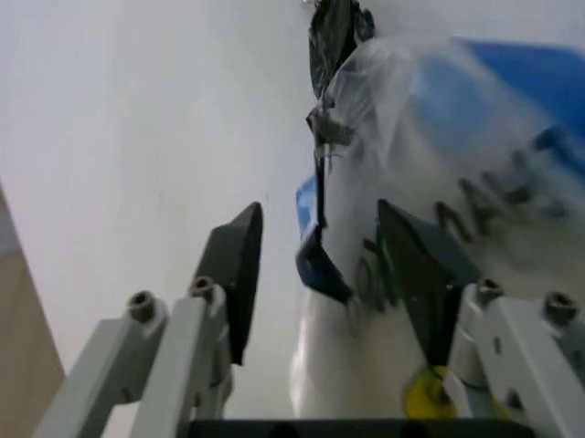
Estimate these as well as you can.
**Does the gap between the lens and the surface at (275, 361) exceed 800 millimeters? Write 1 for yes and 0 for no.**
0

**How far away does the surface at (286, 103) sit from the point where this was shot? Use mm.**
Roughly 281 millimeters from the viewpoint.

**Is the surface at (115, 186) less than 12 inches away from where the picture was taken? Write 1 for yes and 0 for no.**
0

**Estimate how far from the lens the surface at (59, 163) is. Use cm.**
About 51.6 centimeters.

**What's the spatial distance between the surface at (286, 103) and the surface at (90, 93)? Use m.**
~0.343 meters

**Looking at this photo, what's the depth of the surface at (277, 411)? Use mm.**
341 millimeters, roughly.

